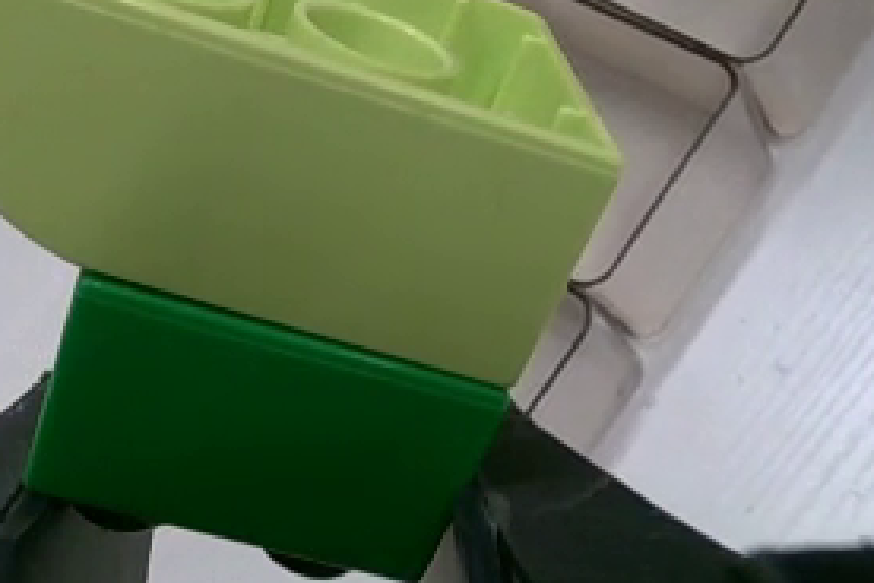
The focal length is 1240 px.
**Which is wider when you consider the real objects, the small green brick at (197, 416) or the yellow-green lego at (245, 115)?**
the yellow-green lego

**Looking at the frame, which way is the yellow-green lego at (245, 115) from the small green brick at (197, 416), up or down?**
up

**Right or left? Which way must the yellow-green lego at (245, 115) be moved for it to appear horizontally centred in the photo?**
right

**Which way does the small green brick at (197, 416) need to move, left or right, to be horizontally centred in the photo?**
right

